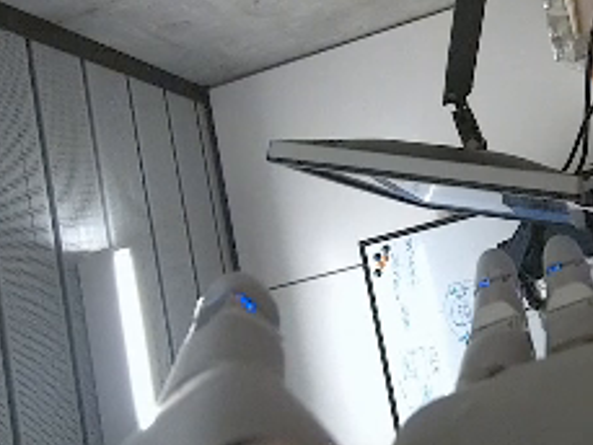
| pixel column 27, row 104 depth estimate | 196.2 cm |
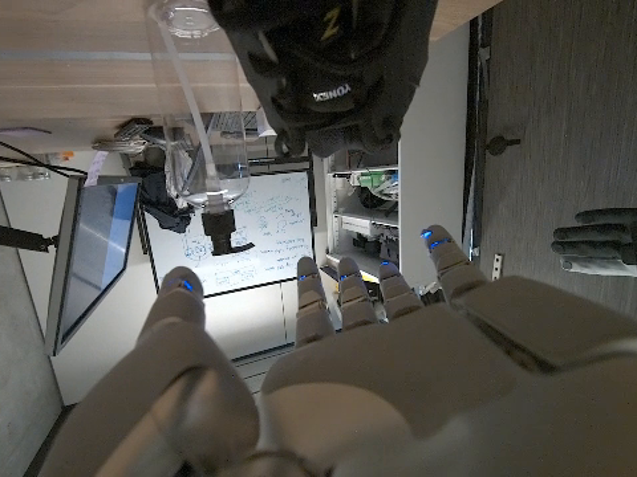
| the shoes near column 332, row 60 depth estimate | 10.2 cm |
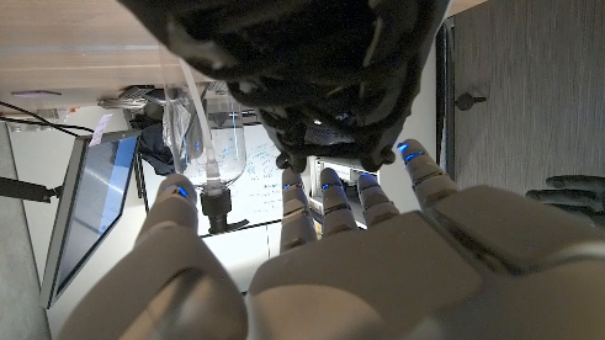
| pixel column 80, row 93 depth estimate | 70.9 cm |
